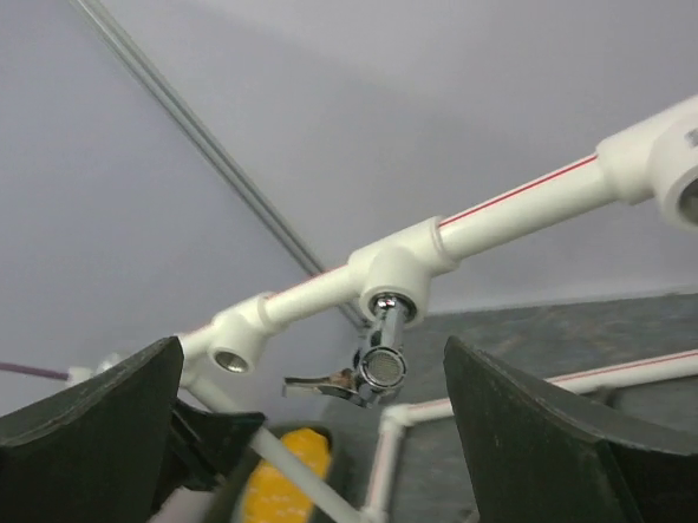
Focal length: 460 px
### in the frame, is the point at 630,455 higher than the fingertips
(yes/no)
No.

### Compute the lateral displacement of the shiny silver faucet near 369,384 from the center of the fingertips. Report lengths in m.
About 0.028 m to the right.

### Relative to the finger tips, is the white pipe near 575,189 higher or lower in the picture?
The white pipe near 575,189 is higher in the picture.

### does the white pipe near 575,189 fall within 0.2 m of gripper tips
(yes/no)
Yes.

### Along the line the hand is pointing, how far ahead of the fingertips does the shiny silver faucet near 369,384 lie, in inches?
Still 1.2 in.

